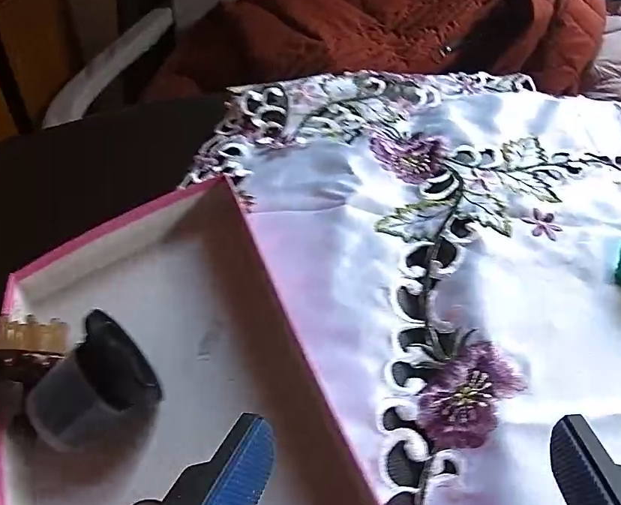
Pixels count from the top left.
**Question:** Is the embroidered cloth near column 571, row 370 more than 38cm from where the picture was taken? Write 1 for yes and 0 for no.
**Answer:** 0

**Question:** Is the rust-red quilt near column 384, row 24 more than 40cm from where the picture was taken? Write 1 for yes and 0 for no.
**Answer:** 1

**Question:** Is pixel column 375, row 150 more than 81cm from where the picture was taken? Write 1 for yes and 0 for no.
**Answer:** 0

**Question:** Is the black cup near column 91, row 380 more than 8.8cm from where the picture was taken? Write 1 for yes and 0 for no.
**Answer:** 1

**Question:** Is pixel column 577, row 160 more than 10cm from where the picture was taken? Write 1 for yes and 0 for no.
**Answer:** 1

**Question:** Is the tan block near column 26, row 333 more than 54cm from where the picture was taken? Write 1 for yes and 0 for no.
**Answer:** 0

